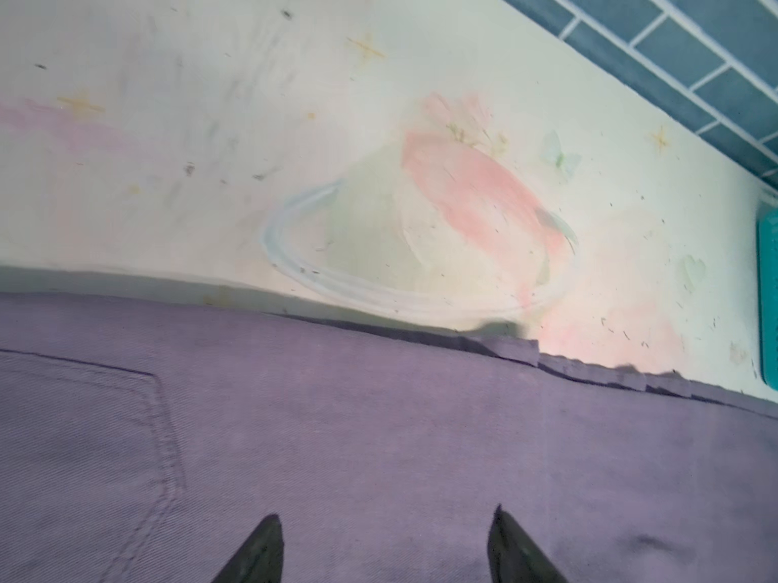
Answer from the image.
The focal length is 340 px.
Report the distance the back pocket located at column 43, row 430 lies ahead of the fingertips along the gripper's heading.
The forward offset of the back pocket located at column 43, row 430 from the gripper's fingertips along the gripper's pointing direction is 7.1 cm.
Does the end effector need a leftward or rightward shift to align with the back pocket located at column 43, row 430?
Aligning the TCP with the back pocket located at column 43, row 430 requires a shift to the left.
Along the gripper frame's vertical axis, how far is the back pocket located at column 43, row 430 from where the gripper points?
The TCP, moving up or down in the gripper's own frame to center on the back pocket located at column 43, row 430, needs to go 4.2 cm down.
